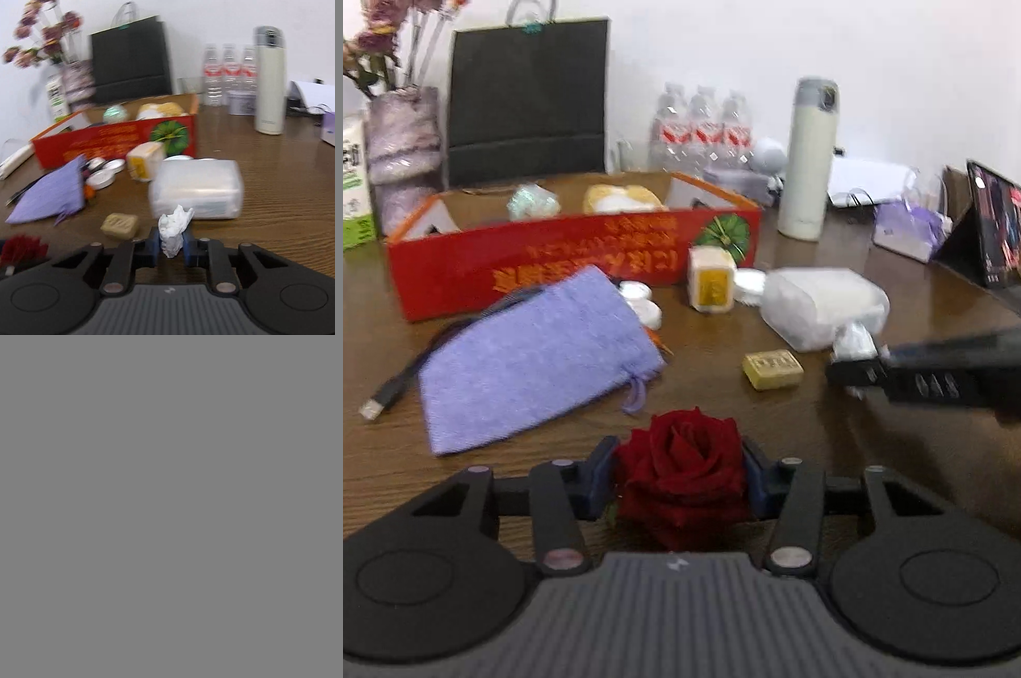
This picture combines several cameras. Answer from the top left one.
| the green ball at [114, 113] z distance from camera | 43.8 cm |
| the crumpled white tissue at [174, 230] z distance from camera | 12.3 cm |
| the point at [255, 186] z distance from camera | 21.4 cm |
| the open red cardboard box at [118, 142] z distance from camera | 28.8 cm |
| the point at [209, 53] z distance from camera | 54.5 cm |
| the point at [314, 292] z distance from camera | 3.9 cm |
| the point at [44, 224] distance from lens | 19.8 cm |
